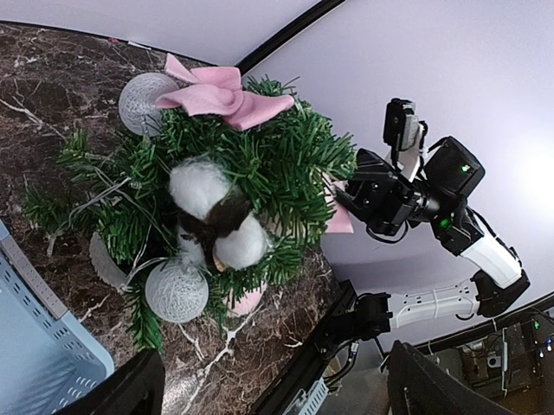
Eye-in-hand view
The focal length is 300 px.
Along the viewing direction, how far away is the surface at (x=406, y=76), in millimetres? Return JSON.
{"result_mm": 657}

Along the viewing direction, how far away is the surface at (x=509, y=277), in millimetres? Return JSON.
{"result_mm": 396}

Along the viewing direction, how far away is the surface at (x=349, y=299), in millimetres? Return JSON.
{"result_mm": 766}

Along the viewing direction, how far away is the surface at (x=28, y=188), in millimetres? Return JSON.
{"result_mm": 268}

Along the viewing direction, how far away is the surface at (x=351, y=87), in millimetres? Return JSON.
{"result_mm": 735}

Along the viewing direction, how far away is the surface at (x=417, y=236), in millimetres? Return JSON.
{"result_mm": 716}

